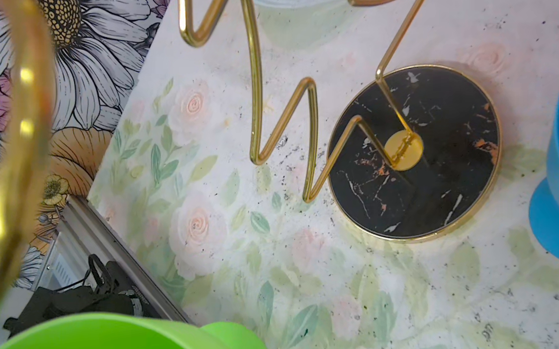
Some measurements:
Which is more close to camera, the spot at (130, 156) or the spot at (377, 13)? The spot at (377, 13)
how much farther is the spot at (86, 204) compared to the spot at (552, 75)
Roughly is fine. 38 cm
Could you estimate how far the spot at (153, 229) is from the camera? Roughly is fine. 51 cm
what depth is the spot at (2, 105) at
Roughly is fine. 57 cm
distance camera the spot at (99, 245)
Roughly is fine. 58 cm
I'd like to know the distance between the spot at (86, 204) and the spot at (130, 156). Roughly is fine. 15 cm
